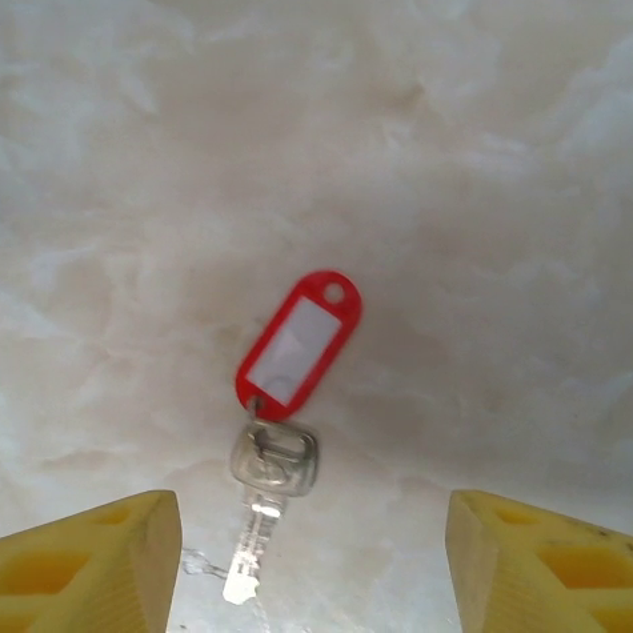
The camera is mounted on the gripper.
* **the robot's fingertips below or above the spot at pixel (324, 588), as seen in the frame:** above
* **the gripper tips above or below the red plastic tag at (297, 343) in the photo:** below
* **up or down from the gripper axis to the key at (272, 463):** down
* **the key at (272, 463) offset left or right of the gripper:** left: 1.2 centimeters
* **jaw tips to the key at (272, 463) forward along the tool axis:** 5.2 centimeters
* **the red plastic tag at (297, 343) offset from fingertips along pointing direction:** 7.0 centimeters
